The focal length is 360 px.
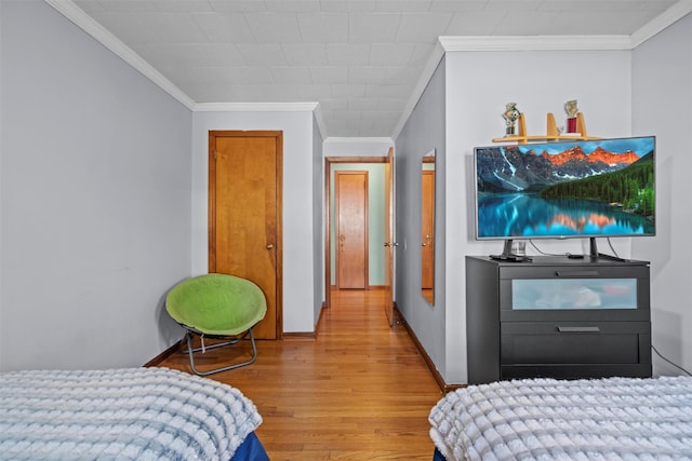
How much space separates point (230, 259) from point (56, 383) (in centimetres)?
261

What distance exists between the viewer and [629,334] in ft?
6.37

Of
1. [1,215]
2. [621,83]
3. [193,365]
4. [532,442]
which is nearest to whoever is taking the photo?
[532,442]

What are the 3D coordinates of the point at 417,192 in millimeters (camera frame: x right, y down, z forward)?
(692, -364, 3455)

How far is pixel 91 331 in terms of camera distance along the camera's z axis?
229cm

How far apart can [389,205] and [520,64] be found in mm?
2178

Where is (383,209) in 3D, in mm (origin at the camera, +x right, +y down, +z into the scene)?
(697, -384, 6711)

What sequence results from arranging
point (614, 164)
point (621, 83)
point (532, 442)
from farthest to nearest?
1. point (621, 83)
2. point (614, 164)
3. point (532, 442)

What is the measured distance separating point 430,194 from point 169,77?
2456mm

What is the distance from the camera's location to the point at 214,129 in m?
3.81

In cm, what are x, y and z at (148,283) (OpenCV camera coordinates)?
(-163, 44, 296)

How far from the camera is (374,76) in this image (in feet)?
10.1

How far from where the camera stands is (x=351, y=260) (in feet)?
22.1

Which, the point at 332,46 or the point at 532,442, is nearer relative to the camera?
the point at 532,442

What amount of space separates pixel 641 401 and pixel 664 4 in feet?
7.58

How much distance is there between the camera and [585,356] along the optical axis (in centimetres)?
195

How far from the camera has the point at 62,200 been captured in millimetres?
2045

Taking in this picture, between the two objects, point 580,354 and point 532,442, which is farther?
point 580,354

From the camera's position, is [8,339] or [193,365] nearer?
[8,339]

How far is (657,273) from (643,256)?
5.9 inches

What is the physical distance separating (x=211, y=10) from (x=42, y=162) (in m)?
1.27

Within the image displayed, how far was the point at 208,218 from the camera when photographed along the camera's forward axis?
379 centimetres

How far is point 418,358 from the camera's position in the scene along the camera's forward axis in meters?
3.27
